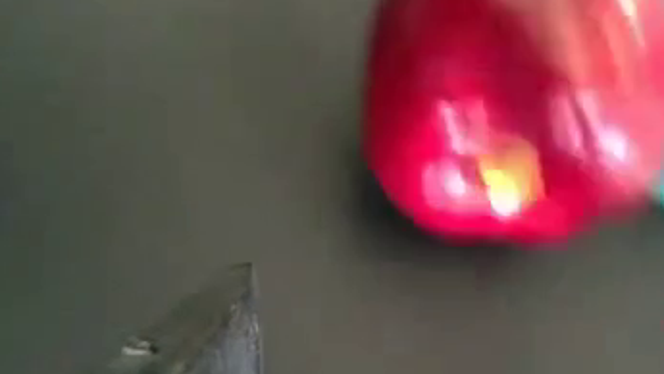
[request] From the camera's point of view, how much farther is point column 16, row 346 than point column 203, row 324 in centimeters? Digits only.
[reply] 5.8
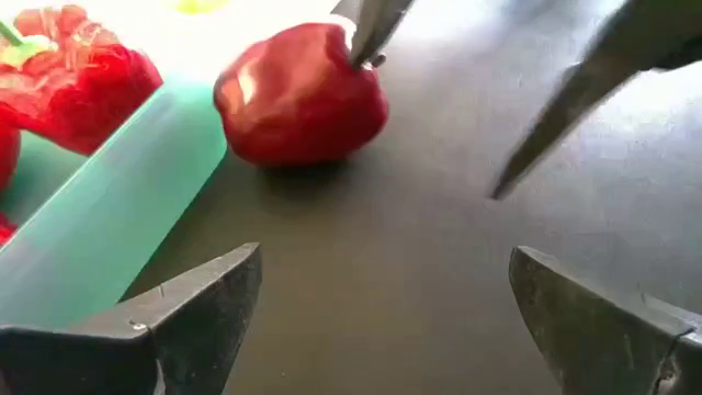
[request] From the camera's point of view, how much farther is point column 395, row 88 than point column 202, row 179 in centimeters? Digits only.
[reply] 3.6
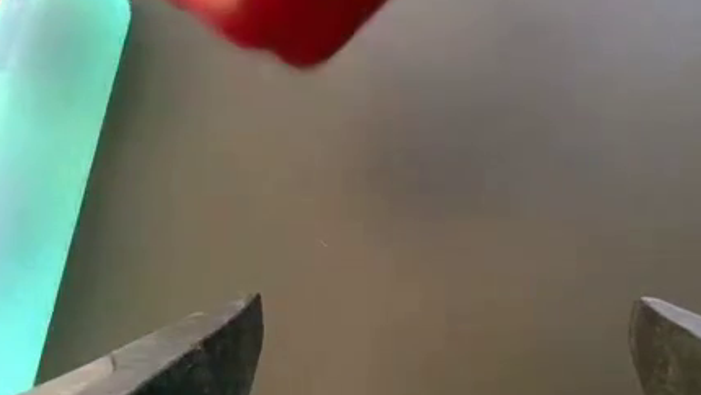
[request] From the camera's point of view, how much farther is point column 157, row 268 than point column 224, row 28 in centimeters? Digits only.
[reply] 10.9
